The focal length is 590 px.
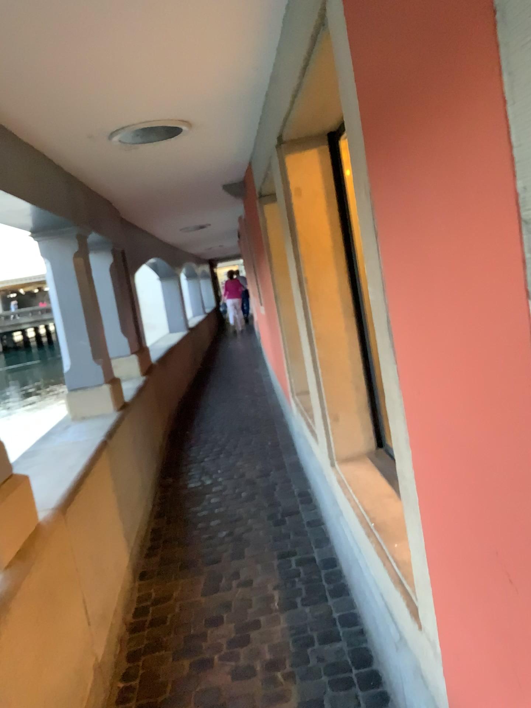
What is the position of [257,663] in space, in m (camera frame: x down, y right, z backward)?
(1.16, -0.03, -2.15)

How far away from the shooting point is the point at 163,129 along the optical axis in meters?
2.64

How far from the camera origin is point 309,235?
2447mm

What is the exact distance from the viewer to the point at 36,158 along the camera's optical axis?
2537 millimetres

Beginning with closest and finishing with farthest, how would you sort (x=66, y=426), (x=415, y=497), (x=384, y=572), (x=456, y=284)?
(x=456, y=284), (x=415, y=497), (x=384, y=572), (x=66, y=426)

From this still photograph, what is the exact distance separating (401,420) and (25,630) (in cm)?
112

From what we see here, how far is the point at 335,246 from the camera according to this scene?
2475 millimetres

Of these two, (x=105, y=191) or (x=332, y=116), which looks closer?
(x=332, y=116)

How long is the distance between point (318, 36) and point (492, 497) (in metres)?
1.15

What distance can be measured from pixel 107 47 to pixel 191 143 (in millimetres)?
1332

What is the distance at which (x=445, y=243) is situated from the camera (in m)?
0.79

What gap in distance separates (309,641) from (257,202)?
2.80 meters

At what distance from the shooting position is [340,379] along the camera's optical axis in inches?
99.6

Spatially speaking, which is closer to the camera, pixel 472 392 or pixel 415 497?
pixel 472 392

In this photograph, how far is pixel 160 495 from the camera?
4.06m

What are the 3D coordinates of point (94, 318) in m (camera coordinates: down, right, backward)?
(-0.17, -1.04, -3.60)

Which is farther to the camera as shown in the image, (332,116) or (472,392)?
(332,116)

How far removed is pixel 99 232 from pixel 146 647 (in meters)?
2.63

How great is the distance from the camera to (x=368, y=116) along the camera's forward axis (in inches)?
40.4

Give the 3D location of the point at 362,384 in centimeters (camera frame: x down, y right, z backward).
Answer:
(16, 42, -255)

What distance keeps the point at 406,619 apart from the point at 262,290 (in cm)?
303

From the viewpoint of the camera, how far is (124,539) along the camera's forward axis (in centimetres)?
289

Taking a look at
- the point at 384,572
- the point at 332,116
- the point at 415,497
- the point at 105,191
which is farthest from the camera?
the point at 105,191
